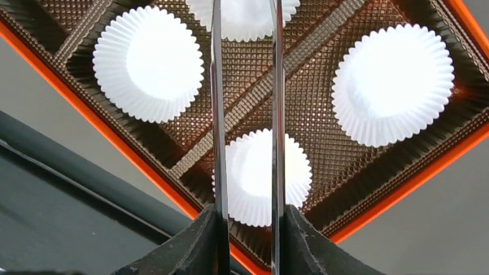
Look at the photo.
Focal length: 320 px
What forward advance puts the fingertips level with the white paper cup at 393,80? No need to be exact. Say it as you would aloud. Four inches.
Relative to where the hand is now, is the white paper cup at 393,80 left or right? Right.
